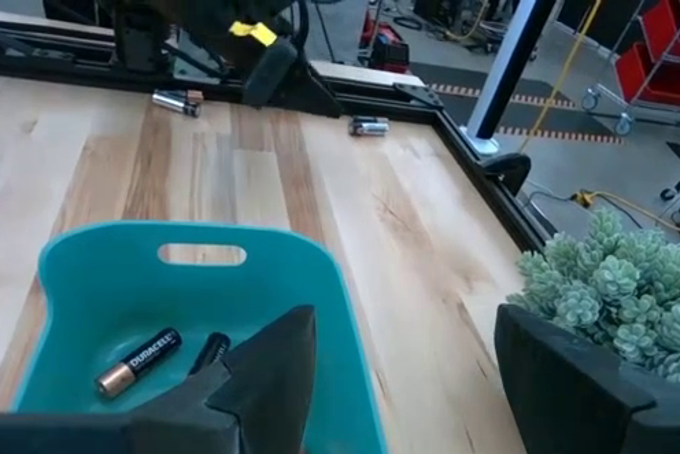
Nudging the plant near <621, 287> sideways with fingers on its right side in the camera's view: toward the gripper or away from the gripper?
Toward the gripper.
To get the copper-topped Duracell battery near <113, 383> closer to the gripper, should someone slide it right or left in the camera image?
Right.
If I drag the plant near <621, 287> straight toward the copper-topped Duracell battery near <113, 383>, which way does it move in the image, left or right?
Left.
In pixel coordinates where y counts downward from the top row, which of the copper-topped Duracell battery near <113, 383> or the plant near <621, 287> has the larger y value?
The copper-topped Duracell battery.
